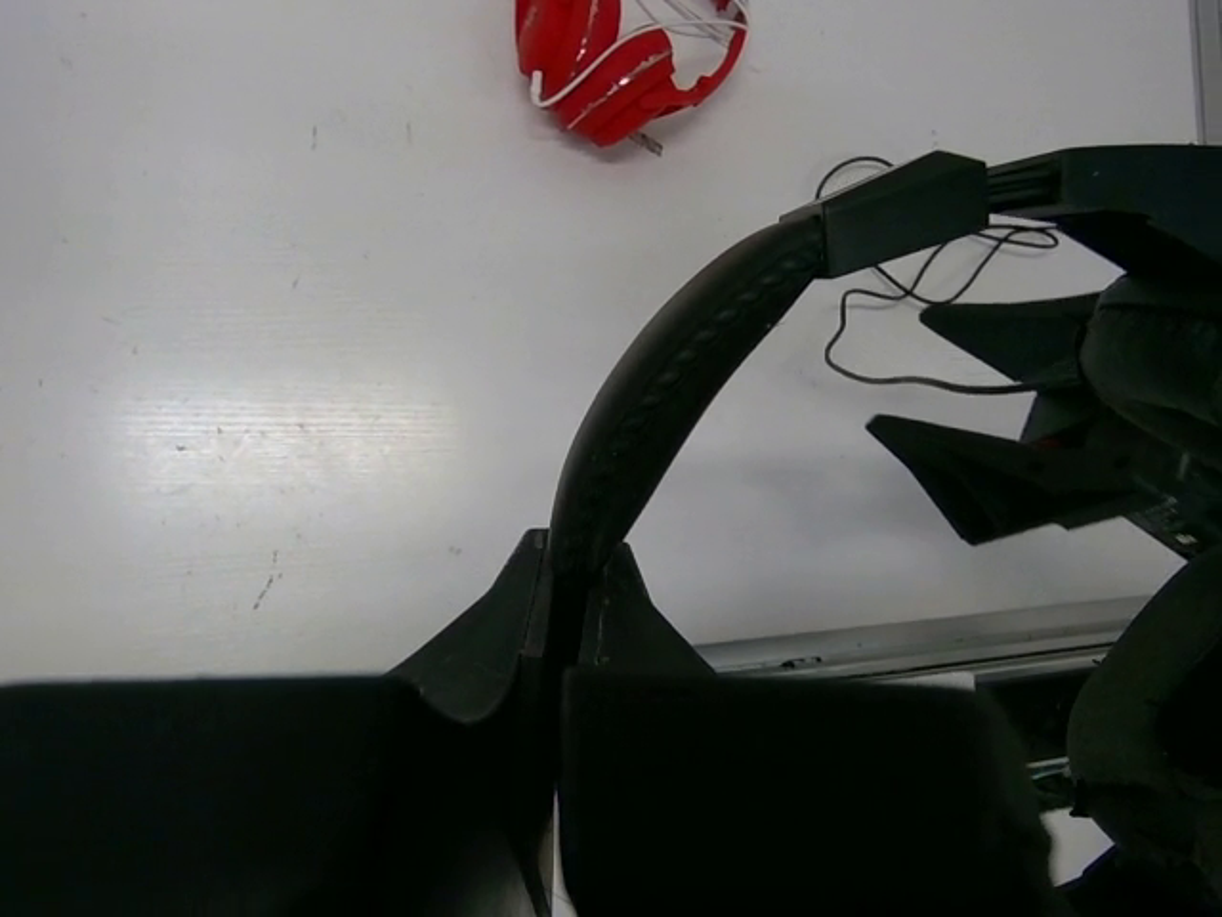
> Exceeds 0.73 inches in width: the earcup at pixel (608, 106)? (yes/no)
yes
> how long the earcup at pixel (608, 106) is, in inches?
approx. 3.2 inches
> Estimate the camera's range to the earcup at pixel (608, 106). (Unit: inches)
approx. 19.7 inches
